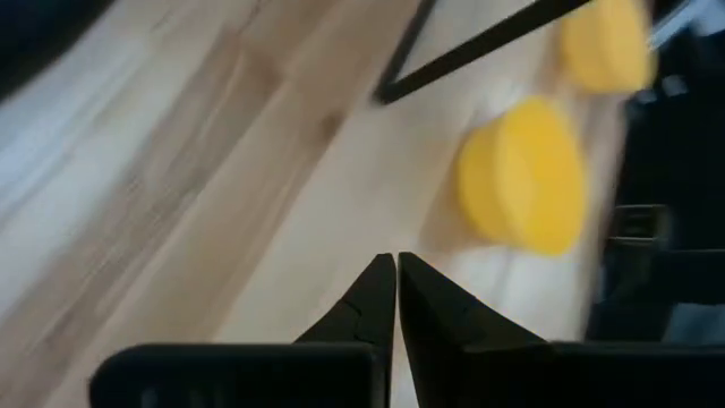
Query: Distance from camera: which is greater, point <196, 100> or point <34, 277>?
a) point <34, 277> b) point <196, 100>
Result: b)
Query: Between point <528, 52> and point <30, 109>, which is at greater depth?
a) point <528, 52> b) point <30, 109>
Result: a)
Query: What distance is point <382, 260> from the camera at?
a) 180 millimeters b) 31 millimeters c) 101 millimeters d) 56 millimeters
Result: c)
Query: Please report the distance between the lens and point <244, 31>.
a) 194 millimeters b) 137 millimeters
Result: a)
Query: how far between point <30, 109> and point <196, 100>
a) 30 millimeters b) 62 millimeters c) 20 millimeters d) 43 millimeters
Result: b)
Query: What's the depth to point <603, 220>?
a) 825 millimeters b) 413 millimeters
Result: b)
